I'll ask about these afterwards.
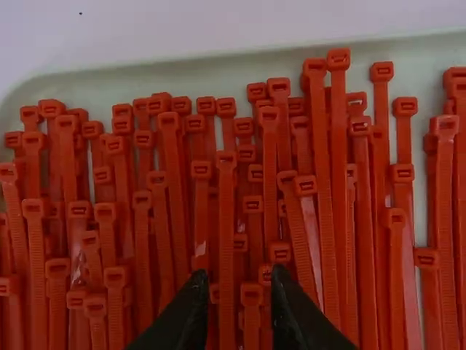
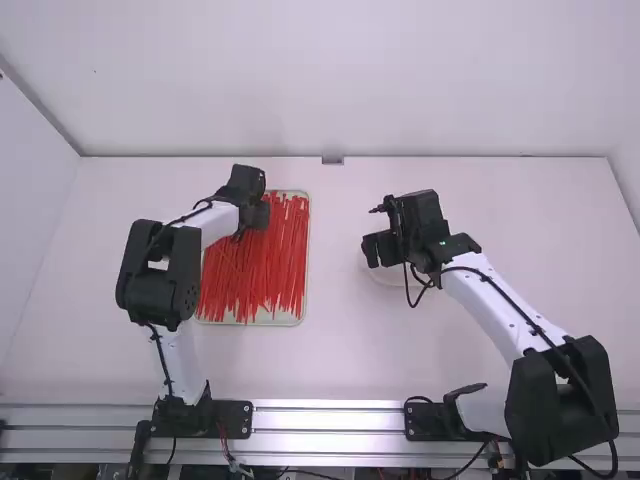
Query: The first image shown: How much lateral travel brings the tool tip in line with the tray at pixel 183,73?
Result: 0.028 meters left.
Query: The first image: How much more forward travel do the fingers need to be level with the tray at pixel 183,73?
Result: 0.077 meters.
